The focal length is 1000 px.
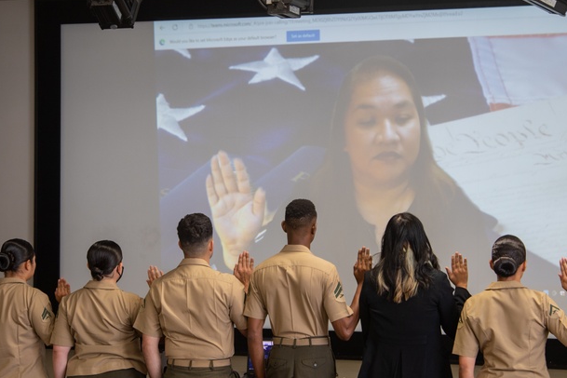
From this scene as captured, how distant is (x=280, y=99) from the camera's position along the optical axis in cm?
873

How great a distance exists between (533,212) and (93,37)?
165 inches

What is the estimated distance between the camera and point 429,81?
842cm

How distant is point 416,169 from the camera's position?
8.39 meters

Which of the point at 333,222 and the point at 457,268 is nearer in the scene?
the point at 457,268

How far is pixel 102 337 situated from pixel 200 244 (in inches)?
29.4

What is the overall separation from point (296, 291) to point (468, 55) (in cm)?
377

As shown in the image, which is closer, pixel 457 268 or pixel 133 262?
pixel 457 268

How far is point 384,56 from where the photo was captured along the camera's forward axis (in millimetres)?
8503

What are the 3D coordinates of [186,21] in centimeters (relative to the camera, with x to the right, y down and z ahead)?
(-86, -149, 895)

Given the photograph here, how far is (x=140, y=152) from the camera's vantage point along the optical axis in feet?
29.6

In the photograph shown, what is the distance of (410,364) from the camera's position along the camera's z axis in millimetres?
4993

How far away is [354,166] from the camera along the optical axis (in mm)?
8520

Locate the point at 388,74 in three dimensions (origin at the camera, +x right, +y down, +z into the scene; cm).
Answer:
(88, -96, 848)

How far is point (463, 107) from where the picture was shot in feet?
27.4

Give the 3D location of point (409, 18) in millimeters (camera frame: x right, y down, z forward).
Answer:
(1051, -1429, 8461)

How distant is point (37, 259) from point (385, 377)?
197 inches

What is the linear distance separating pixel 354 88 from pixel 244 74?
987 mm

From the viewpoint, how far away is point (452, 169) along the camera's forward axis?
8.35 m

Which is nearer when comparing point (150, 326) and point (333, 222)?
point (150, 326)

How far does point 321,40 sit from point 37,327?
4108 millimetres
